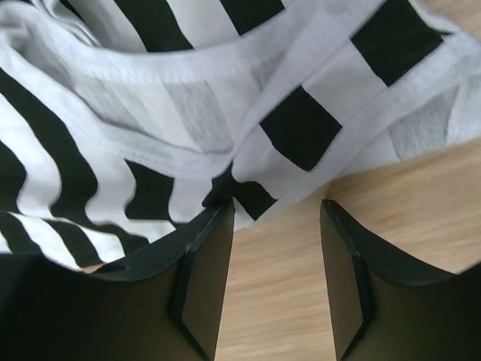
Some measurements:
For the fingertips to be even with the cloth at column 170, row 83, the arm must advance 4 centimeters.
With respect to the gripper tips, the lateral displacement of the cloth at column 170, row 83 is 4 centimeters to the left.
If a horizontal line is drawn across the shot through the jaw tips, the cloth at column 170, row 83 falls above it.
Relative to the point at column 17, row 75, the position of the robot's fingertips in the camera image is lower.
